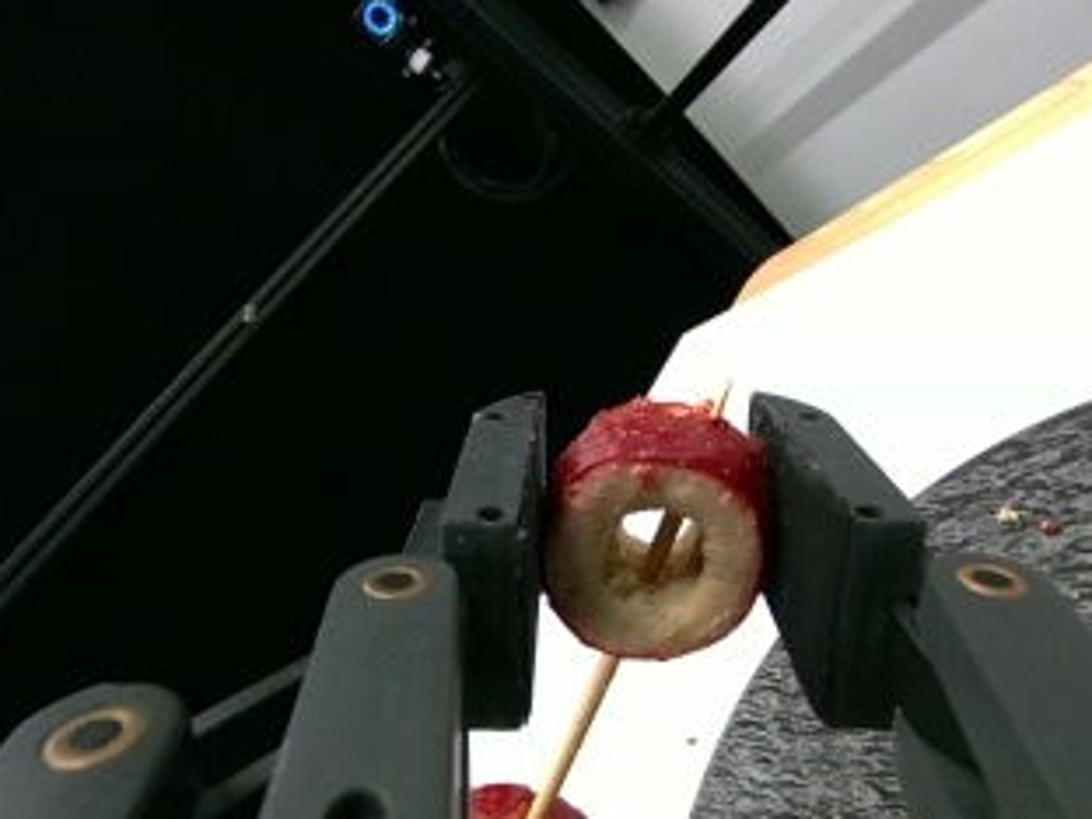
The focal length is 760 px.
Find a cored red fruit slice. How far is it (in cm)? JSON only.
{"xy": [659, 456], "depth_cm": 9.2}
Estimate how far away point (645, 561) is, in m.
0.099
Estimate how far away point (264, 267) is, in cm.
121.6
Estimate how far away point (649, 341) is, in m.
1.494
